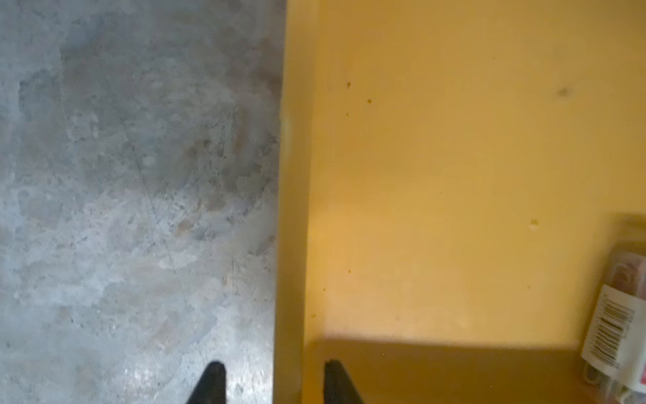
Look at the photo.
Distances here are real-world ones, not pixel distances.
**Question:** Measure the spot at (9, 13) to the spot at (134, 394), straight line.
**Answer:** ~0.167 meters.

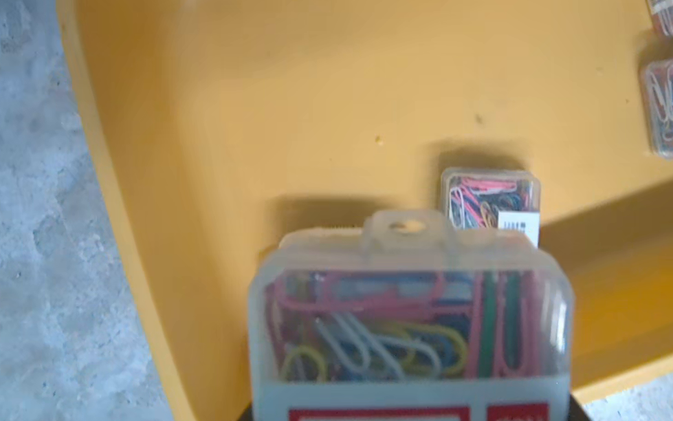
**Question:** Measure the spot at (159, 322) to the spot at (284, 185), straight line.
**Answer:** ~0.090 meters.

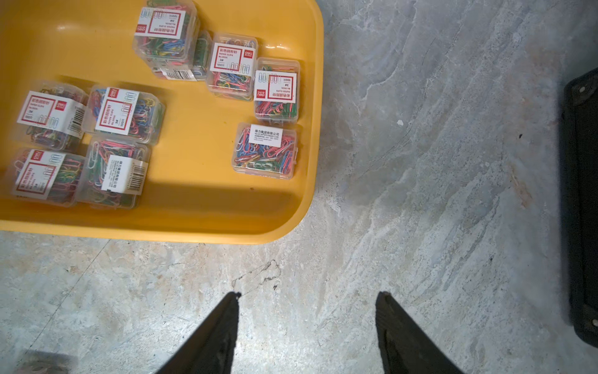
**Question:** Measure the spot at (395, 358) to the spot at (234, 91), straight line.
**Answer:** ~0.263 meters.

